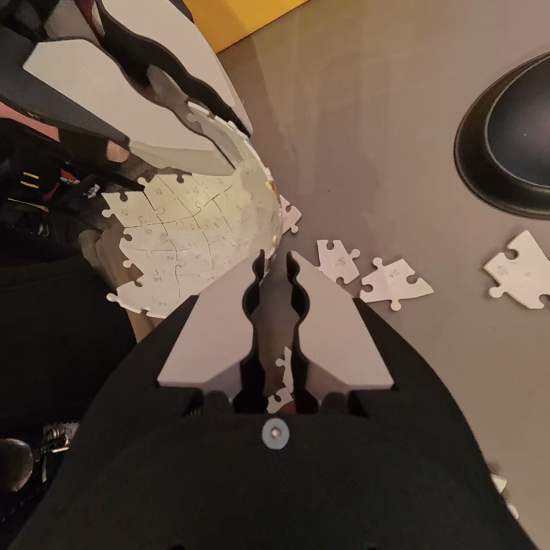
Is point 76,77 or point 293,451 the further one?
point 76,77

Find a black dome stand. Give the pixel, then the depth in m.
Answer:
(512, 143), 0.116 m

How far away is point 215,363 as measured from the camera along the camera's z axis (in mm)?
68

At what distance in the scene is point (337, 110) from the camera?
0.17 metres

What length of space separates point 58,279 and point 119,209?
137 millimetres

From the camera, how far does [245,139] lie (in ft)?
0.42

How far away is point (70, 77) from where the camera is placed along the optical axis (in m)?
0.10

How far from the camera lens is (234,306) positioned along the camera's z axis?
0.294 feet

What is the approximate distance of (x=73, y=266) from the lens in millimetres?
256

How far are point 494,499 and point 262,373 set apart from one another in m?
0.14

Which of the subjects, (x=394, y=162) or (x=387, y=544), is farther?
(x=394, y=162)

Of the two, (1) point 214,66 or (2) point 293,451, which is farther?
(1) point 214,66

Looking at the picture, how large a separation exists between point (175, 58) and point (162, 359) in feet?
0.47

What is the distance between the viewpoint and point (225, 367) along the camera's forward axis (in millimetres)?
67

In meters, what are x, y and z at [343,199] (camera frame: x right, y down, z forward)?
(0.048, -0.053, 0.162)

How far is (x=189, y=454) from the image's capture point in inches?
1.82

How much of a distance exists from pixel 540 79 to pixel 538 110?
0.02 meters

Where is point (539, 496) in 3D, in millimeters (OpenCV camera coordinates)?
(124, 104, 108)
